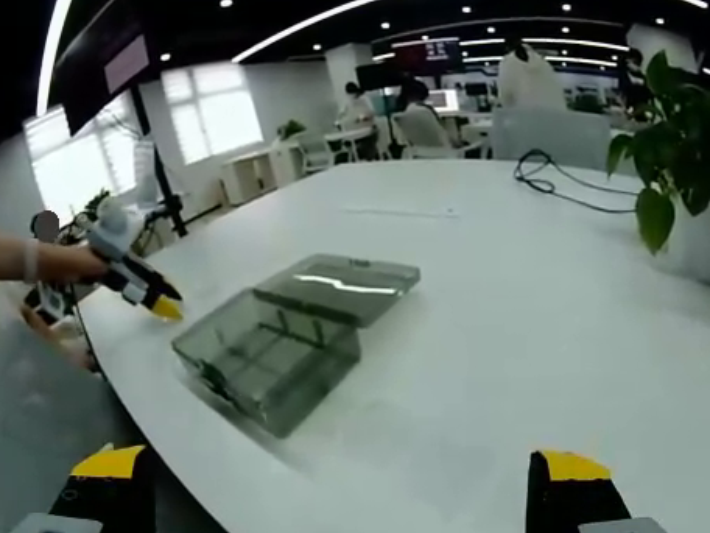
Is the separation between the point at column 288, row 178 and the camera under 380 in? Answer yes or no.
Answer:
yes
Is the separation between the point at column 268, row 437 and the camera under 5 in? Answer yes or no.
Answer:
no
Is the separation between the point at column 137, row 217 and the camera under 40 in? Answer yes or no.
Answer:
yes
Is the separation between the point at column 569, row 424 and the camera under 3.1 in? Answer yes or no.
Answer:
no
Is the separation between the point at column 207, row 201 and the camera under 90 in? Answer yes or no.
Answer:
no
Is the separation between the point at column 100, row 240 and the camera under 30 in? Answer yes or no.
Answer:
yes
